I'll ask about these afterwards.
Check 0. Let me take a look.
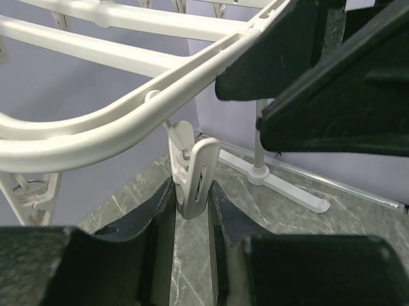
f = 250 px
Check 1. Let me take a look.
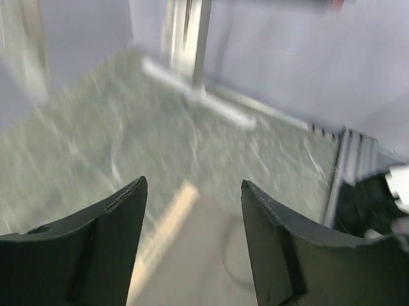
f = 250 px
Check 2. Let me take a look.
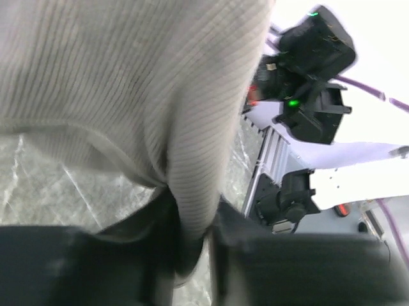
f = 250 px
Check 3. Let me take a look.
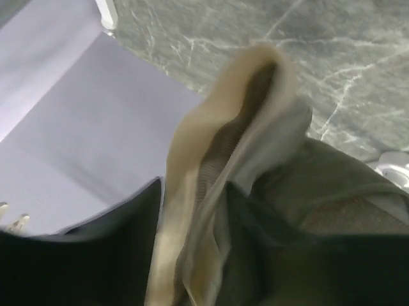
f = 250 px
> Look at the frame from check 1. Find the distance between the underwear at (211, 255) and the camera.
45.7 centimeters
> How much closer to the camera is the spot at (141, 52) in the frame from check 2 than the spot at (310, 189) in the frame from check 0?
54.5 centimeters
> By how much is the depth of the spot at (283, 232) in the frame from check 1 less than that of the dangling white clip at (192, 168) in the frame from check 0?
4.2 centimeters
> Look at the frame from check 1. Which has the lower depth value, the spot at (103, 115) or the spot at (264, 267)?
the spot at (264, 267)
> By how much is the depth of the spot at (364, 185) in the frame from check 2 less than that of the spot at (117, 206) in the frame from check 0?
23.6 centimeters
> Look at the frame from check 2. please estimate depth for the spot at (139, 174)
11.0 centimeters
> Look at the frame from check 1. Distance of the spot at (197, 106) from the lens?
67.7 centimeters
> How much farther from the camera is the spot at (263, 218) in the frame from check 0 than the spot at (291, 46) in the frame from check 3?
25.5 centimeters
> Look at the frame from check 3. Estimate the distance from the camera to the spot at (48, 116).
63.1 centimeters
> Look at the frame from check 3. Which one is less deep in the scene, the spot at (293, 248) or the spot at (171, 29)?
the spot at (293, 248)
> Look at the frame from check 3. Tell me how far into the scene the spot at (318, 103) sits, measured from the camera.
38.4 centimeters
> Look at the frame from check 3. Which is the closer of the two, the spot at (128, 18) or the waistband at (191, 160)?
the waistband at (191, 160)
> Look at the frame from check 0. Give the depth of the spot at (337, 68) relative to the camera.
7.1 centimeters
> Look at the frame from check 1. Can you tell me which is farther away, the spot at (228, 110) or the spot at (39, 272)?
the spot at (228, 110)
